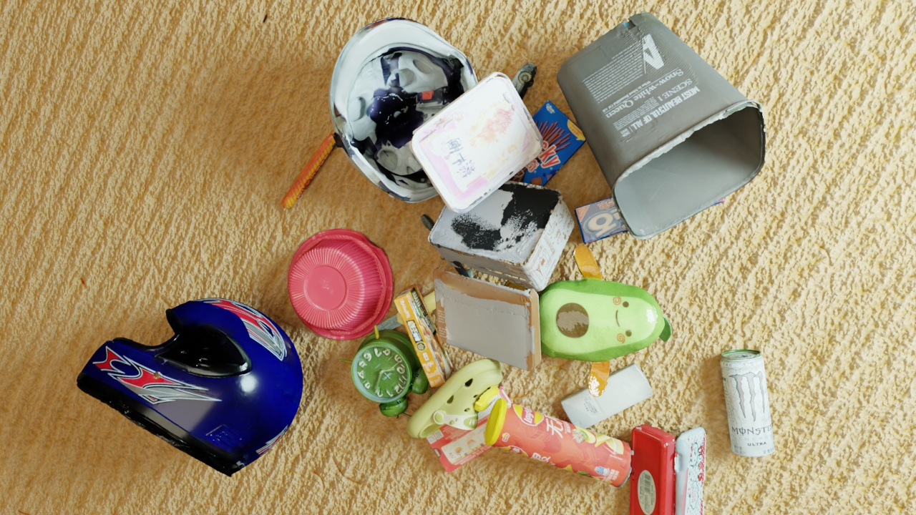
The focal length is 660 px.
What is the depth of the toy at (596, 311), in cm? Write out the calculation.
Edges: (574, 252), (671, 335)
Actual size ≈ 19.1 cm
Apparent size = √((671 − 574)² + (335 − 252)²) = 128 px
Depth = focal length × actual size / apparent size = 660 × 19.1 / 128 = 98.5 cm
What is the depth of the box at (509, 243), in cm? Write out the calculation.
Edges: (442, 210), (562, 251)
Actual size ≈ 18.5 cm
Apparent size = √((562 − 442)² + (251 − 210)²) = 127 px
Depth = focal length × actual size / apparent size = 660 × 18.5 / 127 = 96.1 cm
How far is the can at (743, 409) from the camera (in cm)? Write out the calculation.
Edges: (740, 349), (754, 456)
Actual size ≈ 15.7 cm
Apparent size = √((754 − 740)² + (456 − 349)²) = 108 px
Depth = focal length × actual size / apparent size = 660 × 15.7 / 108 = 95.9 cm
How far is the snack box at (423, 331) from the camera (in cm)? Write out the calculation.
Edges: (402, 292), (443, 383)
Actual size ≈ 15.9 cm
Apparent size = √((443 − 402)² + (383 − 292)²) = 100 px
Depth = focal length × actual size / apparent size = 660 × 15.9 / 100 = 104.9 cm
